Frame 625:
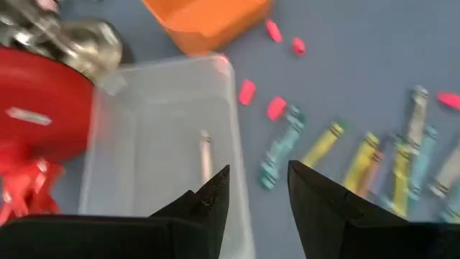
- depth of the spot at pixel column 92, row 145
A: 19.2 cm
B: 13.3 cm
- A
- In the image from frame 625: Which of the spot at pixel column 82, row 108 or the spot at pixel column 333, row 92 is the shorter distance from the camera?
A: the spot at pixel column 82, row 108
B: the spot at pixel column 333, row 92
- A
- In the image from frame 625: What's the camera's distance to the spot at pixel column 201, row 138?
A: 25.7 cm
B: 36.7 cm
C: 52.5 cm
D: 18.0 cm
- A
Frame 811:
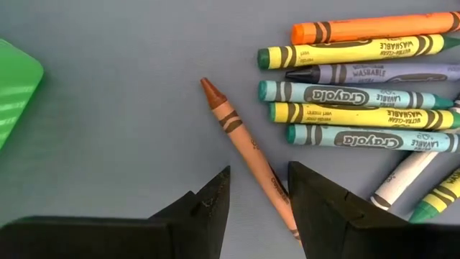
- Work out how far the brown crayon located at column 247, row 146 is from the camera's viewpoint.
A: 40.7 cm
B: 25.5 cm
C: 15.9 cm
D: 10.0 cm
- D
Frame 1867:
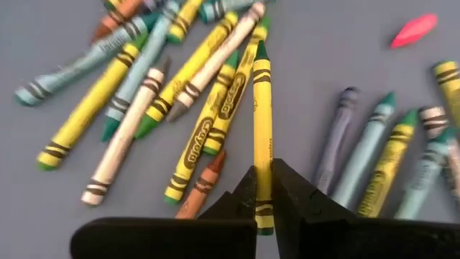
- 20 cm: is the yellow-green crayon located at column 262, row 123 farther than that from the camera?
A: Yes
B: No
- B
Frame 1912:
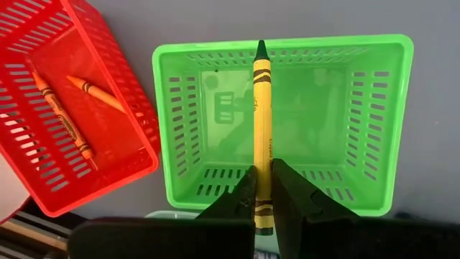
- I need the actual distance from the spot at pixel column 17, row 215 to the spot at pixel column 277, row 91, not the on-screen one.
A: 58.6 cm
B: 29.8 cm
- B
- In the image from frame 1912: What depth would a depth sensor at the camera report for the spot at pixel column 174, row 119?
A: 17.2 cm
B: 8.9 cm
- A
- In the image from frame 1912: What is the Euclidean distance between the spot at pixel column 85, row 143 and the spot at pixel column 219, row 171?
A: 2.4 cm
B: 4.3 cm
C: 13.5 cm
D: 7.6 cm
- C
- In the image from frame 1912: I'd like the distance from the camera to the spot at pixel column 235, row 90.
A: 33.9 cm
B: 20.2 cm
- B
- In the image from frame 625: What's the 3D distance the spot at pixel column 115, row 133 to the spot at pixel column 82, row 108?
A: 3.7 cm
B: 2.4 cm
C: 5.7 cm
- A
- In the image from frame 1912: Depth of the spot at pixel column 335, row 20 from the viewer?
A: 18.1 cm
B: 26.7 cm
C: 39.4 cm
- A
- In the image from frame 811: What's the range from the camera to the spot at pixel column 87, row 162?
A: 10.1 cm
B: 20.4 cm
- A
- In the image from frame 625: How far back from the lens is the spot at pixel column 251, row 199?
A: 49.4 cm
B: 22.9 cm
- B
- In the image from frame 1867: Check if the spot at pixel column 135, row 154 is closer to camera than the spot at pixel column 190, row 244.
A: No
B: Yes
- A
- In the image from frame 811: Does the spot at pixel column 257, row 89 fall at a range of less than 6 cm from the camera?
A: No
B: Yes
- A
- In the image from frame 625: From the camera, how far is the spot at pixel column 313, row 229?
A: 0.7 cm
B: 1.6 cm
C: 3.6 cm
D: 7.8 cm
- D
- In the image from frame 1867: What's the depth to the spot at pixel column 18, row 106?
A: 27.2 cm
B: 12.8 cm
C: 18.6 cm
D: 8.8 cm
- B
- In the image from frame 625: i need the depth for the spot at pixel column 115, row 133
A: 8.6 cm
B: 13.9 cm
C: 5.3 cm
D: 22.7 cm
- D
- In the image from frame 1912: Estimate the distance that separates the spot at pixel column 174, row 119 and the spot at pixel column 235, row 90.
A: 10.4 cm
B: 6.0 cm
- B
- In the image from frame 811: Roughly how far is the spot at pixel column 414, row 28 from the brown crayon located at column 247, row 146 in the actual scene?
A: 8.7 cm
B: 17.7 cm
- A
